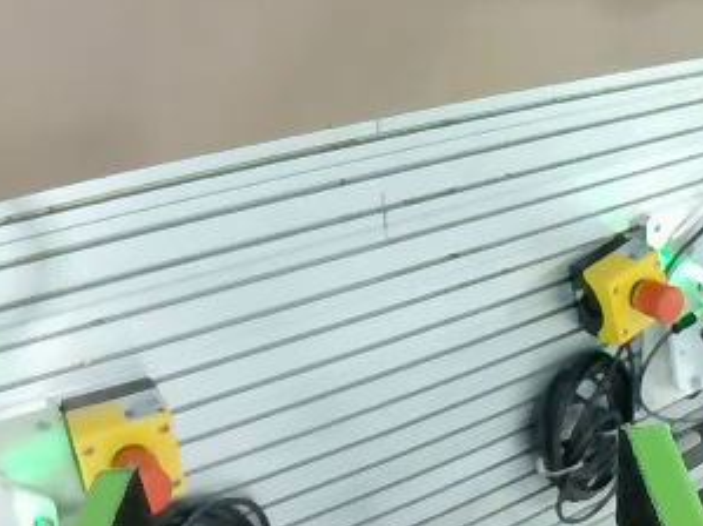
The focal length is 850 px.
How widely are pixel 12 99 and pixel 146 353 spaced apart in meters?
0.276

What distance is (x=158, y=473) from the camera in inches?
22.69

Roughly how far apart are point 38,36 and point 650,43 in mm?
435

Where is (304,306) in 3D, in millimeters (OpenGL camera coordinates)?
(-38, -35, -692)

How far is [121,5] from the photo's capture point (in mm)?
421

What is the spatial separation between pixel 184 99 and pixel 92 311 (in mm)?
222

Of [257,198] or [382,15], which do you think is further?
[257,198]

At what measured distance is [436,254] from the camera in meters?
0.738

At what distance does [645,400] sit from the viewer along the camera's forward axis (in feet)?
3.004

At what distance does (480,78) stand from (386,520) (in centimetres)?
45.9

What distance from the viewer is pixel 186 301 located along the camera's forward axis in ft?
2.107

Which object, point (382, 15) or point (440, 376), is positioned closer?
point (382, 15)

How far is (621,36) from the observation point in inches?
23.11

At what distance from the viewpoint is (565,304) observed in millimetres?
829

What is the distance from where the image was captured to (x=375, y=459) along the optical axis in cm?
77.6

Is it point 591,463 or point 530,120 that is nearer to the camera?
point 530,120

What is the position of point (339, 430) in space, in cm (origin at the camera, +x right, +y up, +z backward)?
(-1.1, -14.9, -74.7)
